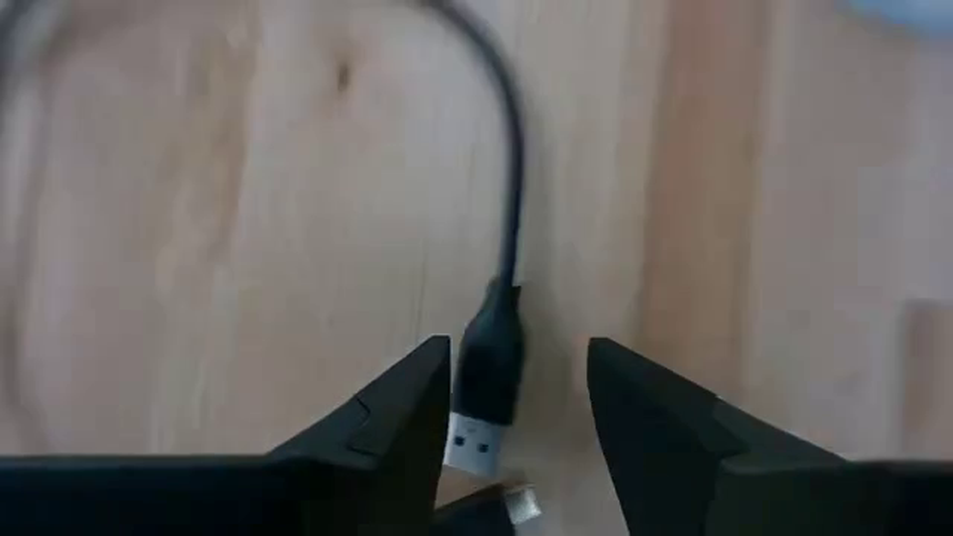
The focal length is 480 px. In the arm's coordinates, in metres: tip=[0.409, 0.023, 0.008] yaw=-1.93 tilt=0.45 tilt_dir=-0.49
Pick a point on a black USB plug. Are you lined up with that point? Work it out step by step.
Black USB plug: pixel (487, 390)
Where the gripper would land: (518, 352)
Offset right in the image ≈ -0.007 m
Offset up in the image ≈ -0.009 m
Image right, in the arm's axes = (cos(yaw), sin(yaw)) = (cos(-1.93), sin(-1.93)) = (-0.352, -0.936)
Image up, in the arm's axes = (-sin(yaw), cos(yaw)) = (0.936, -0.352)
Move = offset right * image right + offset up * image up = -0.007 * (-0.352, -0.936) + (-0.009) * (0.936, -0.352) = (-0.006, 0.010) m
Target = tip + move = (0.409, 0.023) + (-0.006, 0.010) = (0.403, 0.033) m
Distance to move = sqrt((-0.006)^2 + 0.010^2) = 0.012 m
Lined up (within 0.02 m)? 0.012 < 0.02, so yes
